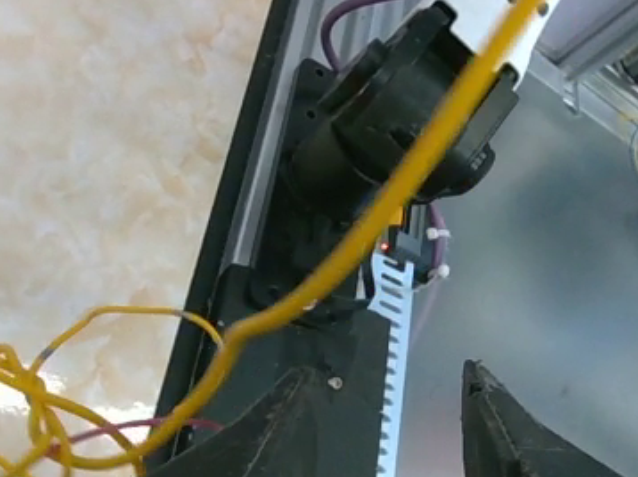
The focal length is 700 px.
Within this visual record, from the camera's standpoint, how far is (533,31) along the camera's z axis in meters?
0.361

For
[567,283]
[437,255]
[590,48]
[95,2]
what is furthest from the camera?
[590,48]

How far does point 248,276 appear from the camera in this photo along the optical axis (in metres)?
0.410

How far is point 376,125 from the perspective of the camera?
0.349 meters

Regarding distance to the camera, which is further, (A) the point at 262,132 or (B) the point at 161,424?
(A) the point at 262,132

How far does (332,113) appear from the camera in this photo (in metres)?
0.387

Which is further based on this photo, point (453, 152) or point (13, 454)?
point (453, 152)

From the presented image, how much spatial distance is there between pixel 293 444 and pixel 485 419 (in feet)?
0.101

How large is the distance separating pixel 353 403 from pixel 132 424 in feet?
0.424

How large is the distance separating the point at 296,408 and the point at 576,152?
0.623 meters

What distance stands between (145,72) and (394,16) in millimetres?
246

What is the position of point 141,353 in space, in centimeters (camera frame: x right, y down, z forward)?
(-9.0, 5.9, 36.3)

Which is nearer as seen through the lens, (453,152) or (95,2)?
(453,152)

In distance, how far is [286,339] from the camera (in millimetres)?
405

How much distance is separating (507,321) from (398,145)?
0.221 metres

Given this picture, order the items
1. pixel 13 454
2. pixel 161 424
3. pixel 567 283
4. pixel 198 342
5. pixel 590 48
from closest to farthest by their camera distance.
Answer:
pixel 13 454, pixel 161 424, pixel 198 342, pixel 567 283, pixel 590 48

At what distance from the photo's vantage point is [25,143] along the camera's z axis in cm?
37.8

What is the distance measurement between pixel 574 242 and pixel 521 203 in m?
0.068

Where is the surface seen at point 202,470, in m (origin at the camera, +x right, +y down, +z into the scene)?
(-0.015, 0.030, 0.089)

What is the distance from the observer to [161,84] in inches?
17.39

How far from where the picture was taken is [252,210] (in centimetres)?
43.0

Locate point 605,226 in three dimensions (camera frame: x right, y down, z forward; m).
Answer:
(0.272, -0.011, 0.643)

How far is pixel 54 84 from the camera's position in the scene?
1.319 ft
